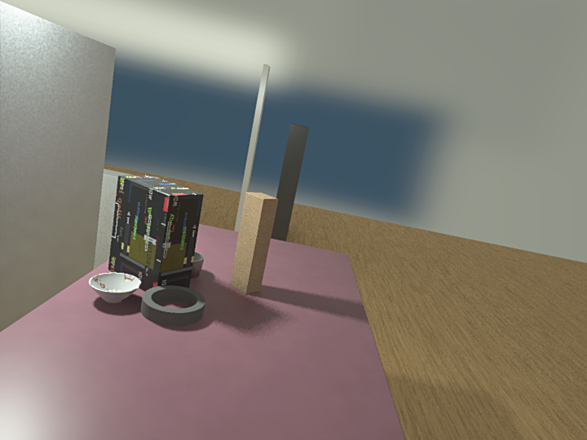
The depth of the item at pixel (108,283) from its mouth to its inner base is 23mm.
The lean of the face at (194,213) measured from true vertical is 0°.
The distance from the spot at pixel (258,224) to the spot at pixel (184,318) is 229mm.
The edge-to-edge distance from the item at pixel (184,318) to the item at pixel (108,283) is 13mm.
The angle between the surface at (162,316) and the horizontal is 90°.
